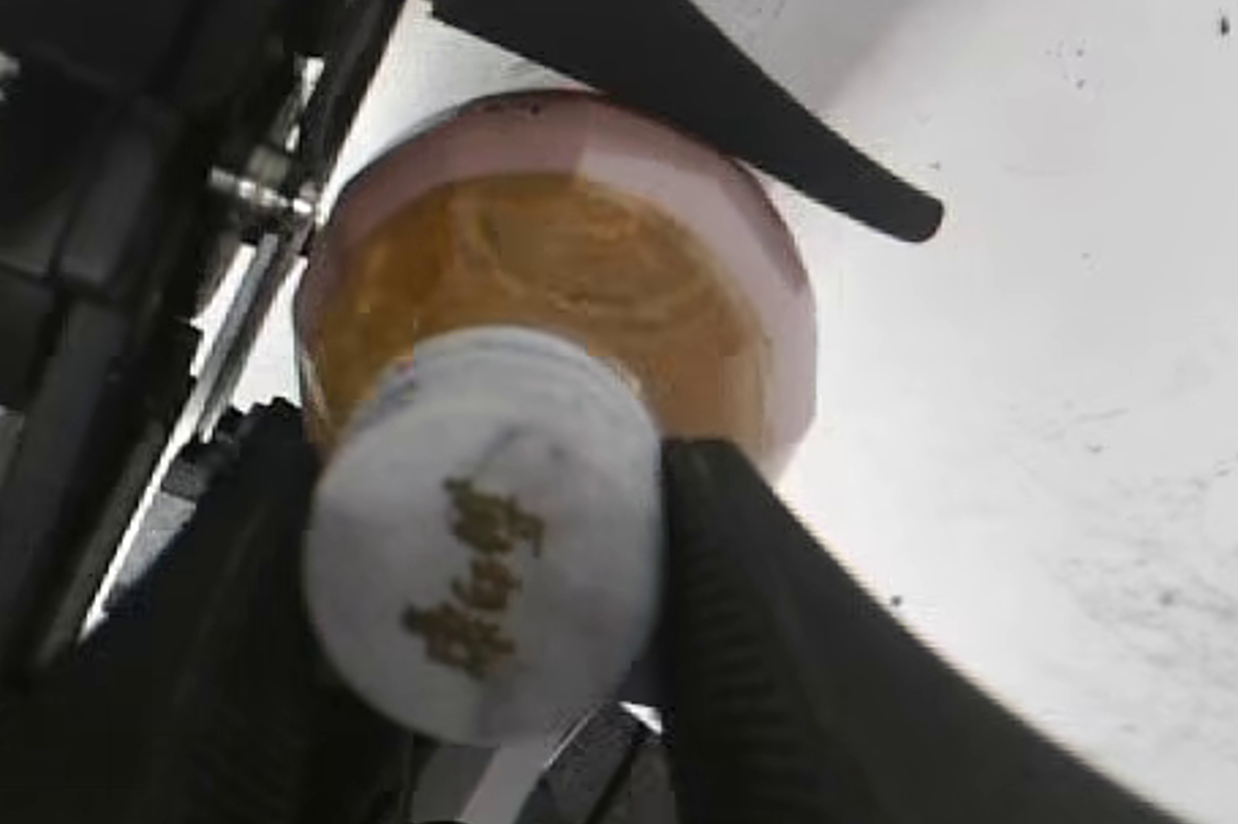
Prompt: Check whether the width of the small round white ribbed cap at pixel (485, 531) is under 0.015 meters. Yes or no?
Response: No

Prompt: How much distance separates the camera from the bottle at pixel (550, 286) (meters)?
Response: Approx. 0.135 meters

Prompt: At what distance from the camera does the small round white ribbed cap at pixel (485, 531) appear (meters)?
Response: Approx. 0.102 meters

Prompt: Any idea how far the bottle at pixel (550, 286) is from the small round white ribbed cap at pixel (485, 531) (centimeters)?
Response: Approx. 3.8 centimeters

